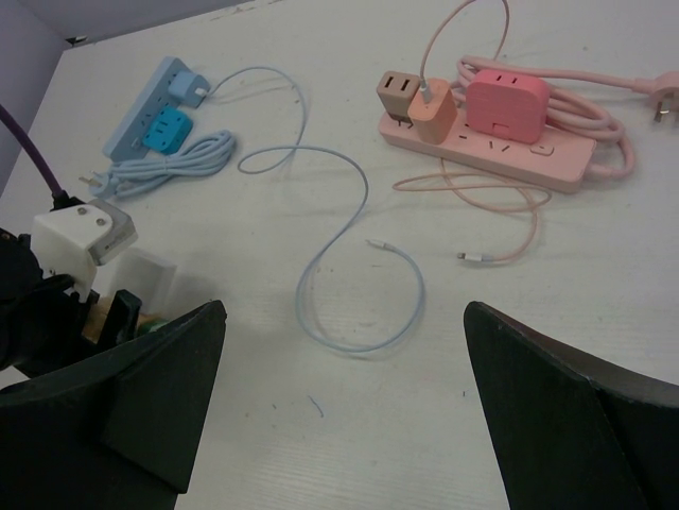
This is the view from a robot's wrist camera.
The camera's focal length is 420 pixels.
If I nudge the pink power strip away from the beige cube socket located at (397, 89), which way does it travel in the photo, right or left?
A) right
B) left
A
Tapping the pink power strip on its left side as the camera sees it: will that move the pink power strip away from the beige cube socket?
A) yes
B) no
A
